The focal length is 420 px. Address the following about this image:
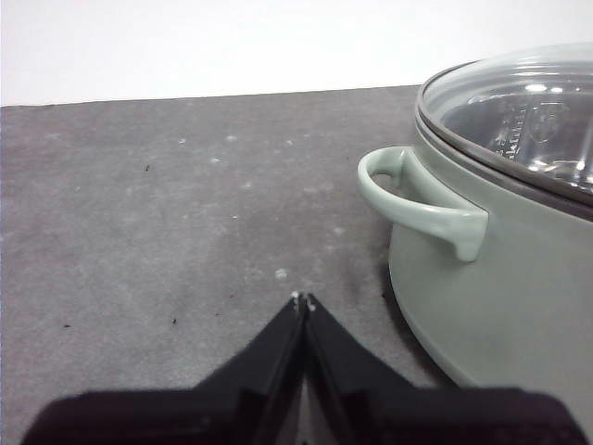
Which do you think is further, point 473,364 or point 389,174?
point 389,174

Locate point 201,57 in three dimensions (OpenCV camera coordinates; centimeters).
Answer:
(-16.8, -27.5, 69.9)

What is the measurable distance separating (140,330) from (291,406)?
21.5 centimetres

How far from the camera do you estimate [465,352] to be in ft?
0.670

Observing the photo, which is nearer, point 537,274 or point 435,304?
point 537,274

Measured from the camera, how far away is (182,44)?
27.01 inches

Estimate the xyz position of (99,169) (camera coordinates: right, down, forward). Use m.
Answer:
(-0.241, -0.064, 0.500)

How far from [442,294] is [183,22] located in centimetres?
63.6

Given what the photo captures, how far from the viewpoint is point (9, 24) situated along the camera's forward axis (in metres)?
0.644

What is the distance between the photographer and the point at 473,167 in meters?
0.175

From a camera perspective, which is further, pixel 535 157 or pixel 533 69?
pixel 535 157

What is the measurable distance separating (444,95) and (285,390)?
23.0 cm

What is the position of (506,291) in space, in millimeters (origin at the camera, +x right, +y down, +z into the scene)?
(83, 28, 174)

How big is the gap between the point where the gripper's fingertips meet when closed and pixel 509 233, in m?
0.090

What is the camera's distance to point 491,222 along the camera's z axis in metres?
0.170

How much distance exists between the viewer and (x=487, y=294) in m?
0.182

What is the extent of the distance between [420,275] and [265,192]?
250mm

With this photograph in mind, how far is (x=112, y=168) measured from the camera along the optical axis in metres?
0.502

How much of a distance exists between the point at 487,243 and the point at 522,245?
0.014 metres

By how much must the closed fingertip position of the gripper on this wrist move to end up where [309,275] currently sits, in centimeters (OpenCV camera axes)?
(0.4, 1.5, 19.7)

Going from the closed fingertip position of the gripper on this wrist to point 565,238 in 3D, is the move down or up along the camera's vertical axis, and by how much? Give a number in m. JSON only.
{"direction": "up", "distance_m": 0.021}

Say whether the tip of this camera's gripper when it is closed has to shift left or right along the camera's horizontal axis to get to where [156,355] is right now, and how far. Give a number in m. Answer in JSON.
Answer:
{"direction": "left", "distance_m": 0.094}

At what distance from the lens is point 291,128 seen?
59.4 cm

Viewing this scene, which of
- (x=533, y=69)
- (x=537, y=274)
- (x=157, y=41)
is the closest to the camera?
(x=537, y=274)

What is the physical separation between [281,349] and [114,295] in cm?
26.4

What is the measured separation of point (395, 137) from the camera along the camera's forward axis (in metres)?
0.555

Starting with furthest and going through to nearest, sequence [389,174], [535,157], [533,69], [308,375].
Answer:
[535,157], [533,69], [389,174], [308,375]
